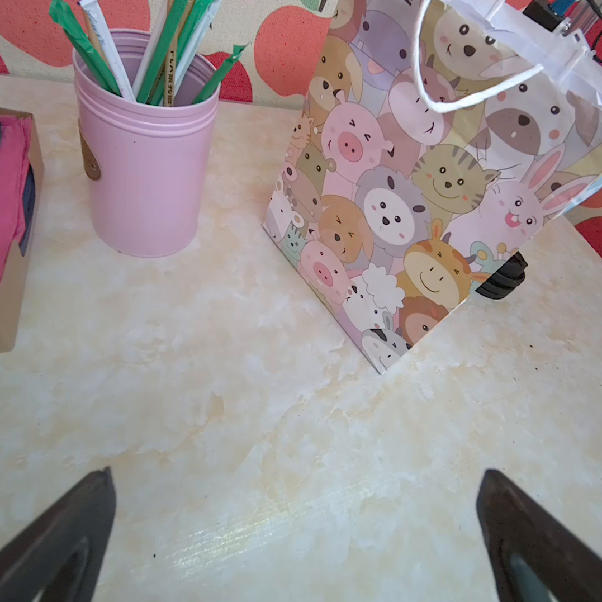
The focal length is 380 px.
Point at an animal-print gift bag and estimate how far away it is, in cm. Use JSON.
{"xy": [464, 127], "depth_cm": 24.9}
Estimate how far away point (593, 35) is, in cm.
72.5
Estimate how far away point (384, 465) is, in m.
0.33
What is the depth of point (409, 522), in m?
0.31
